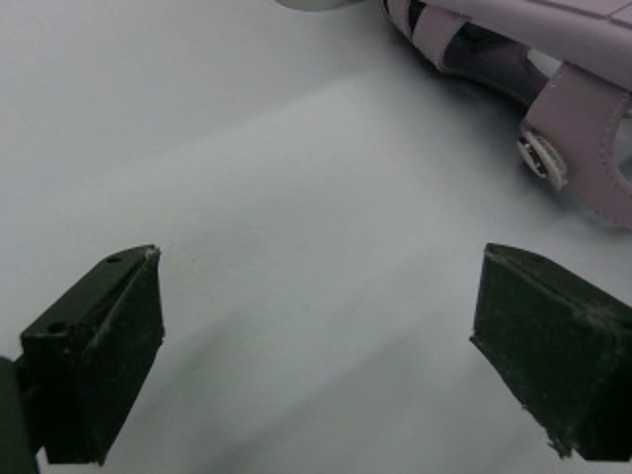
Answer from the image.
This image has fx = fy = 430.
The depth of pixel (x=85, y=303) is 2.7in.
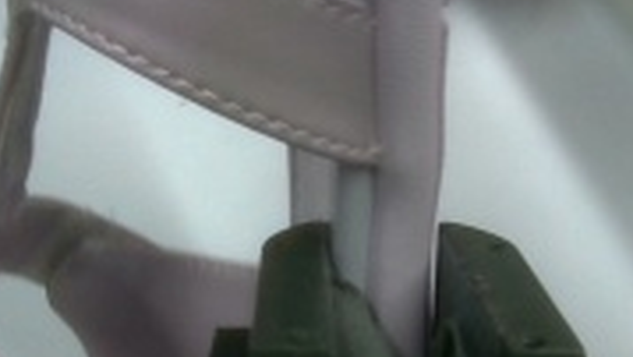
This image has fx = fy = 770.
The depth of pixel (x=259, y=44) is 3.5in.
